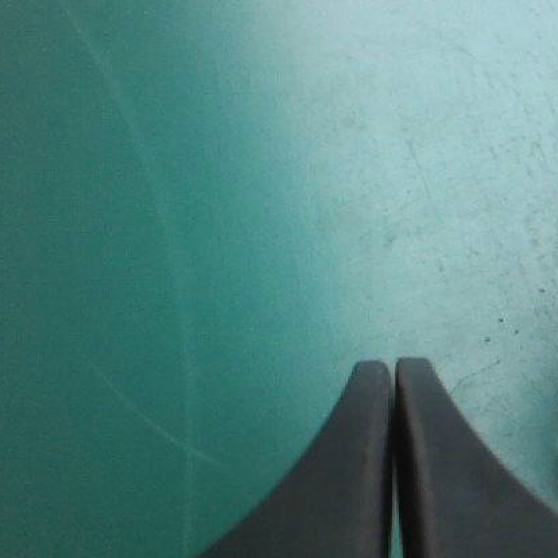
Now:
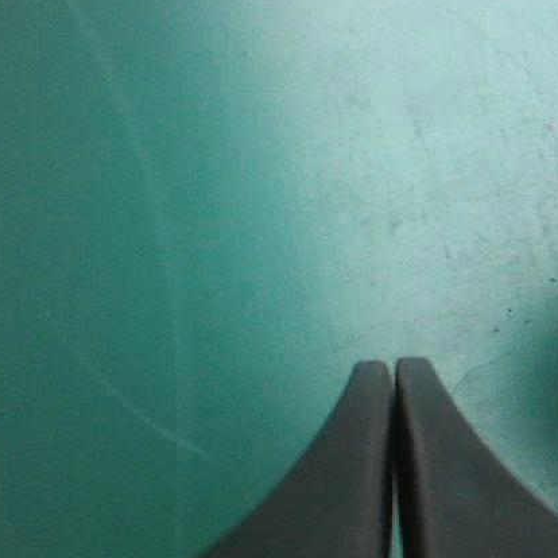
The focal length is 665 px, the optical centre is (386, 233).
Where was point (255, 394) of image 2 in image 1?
[257, 401]
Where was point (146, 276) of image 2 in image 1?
[154, 291]
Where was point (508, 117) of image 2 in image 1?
[498, 136]
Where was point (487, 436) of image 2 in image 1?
[479, 440]
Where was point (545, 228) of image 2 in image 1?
[534, 241]
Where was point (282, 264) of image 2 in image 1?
[283, 278]
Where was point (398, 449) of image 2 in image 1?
on the gripper
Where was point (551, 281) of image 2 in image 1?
[540, 291]
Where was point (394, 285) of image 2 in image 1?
[389, 296]
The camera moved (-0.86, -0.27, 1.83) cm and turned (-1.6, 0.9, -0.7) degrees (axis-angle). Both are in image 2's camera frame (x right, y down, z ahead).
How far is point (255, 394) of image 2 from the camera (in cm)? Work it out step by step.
In image 1: (257, 401)
Lens distortion: small
Corrected for the turn = (257, 401) rotated by (1.6, -0.9, 0.7) degrees = (245, 380)
Disparity in y = 380 - 394 = -14 px
Pixels from centre = 380 - 233 = 147 px
Depth = (focal length * move down - pixels from centre * move ahead) / disparity = (665 * (-0.27) - 147 * 1.83) / (-14) = (-179.55 - 269.01) / (-14) = -448.56 / (-14) = 32.0 cm
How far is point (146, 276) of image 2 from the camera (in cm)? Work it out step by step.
In image 1: (154, 291)
Lens distortion: small
Corrected for the turn = (154, 291) rotated by (1.6, -0.9, 0.7) degrees = (142, 270)
Disparity in y = 270 - 276 = -6 px, too small to triangulate
Depth by eye ~ 34.6 cm
